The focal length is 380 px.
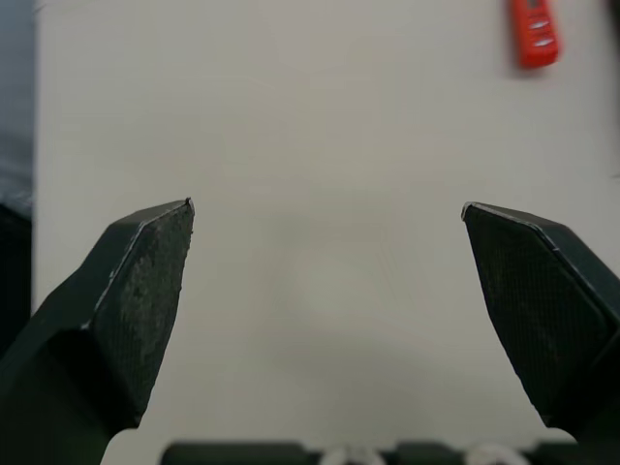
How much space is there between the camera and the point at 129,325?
0.063m

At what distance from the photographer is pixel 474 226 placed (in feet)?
0.306

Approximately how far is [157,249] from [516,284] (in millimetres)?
71

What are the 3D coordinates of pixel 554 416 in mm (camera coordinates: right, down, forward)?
(42, 32, 64)

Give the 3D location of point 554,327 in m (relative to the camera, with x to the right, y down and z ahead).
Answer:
(0.042, 0.017, 0.065)

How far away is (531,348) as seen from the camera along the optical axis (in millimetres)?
70

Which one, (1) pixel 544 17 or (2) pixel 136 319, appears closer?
(2) pixel 136 319

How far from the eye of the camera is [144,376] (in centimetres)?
6.7

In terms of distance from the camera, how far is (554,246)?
0.066m

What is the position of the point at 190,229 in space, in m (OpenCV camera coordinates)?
(-0.031, -0.001, 0.099)

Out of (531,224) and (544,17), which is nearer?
(531,224)

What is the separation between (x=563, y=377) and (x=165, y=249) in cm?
7.6

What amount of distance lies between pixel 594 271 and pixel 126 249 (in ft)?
0.253

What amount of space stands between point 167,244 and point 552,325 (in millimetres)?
74

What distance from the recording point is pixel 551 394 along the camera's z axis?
0.213ft

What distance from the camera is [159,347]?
0.074 meters

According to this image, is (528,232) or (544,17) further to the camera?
(544,17)

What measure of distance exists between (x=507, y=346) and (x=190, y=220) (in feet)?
0.260

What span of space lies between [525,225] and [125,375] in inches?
3.02

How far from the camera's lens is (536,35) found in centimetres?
20.6

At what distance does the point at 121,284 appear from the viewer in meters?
0.061
